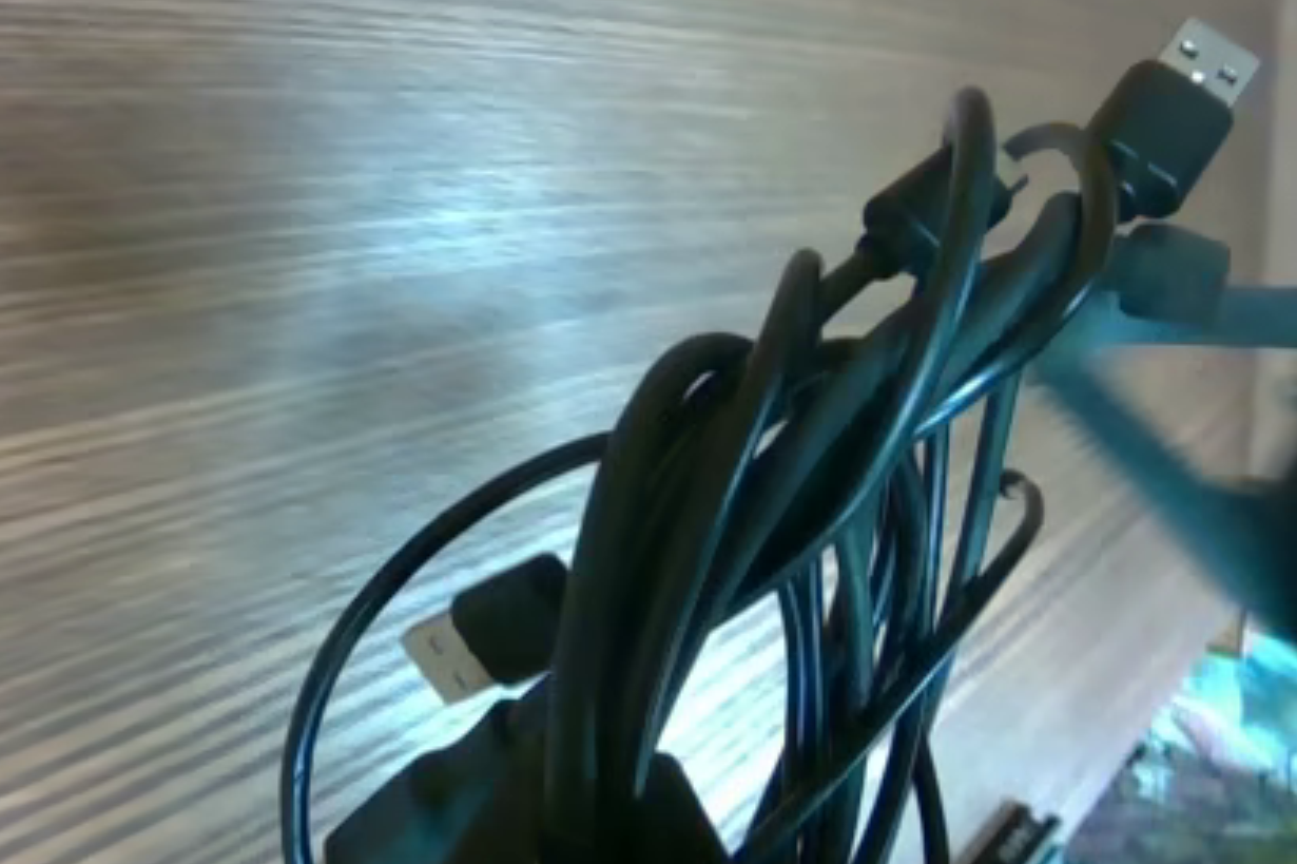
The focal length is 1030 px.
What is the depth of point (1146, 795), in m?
2.227
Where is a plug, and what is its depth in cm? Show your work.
Pixel: (1159, 125)
Edges: (1116, 88), (1213, 155)
Apparent span = √((1213 - 1116)² + (155 - 88)²) = 118 px
Physical span ≈ 1.4 cm
Distance from the camera = focal length · physical span / apparent span = 1030 · 1.4 / 118 = 12.2 cm
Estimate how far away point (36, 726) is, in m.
0.155
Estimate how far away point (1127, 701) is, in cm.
55.9
